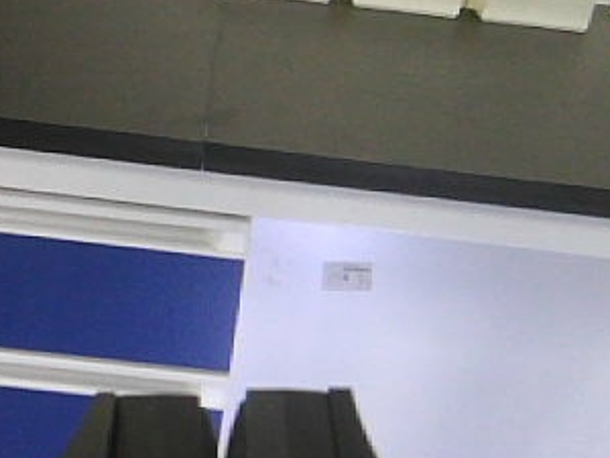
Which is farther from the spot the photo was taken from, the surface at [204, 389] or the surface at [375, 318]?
the surface at [375, 318]

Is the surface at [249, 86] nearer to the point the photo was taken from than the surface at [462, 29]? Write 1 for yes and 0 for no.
1

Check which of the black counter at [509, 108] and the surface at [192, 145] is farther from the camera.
the black counter at [509, 108]

